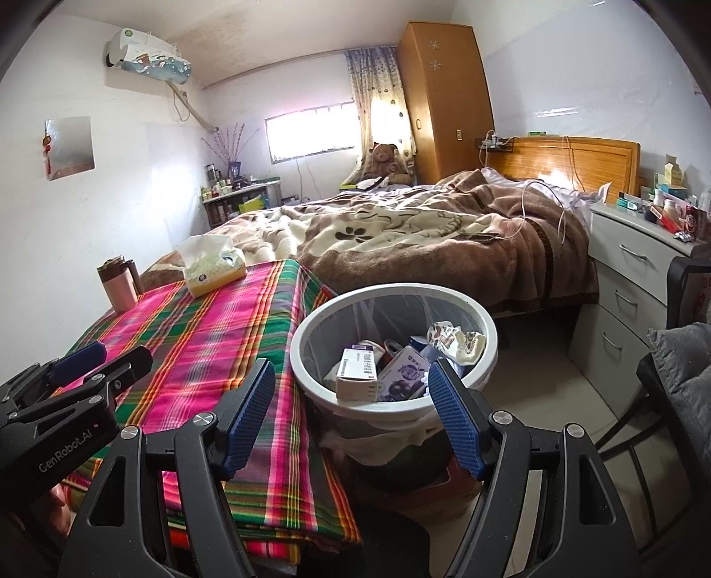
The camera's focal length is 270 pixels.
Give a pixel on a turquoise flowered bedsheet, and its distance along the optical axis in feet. not in this picture
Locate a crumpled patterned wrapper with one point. (456, 340)
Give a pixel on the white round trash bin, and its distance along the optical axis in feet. (311, 329), 1.2 feet
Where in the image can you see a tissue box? (216, 267)
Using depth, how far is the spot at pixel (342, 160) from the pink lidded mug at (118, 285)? 8.5 feet
